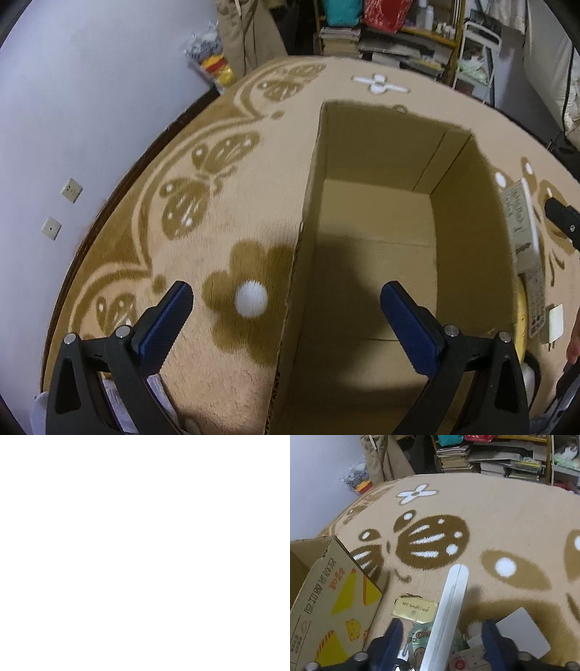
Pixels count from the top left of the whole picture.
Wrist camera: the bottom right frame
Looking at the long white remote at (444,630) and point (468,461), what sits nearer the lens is the long white remote at (444,630).
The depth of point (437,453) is 97.1cm.
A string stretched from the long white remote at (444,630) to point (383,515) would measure 31.3cm.
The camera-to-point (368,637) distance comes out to 18.7cm.
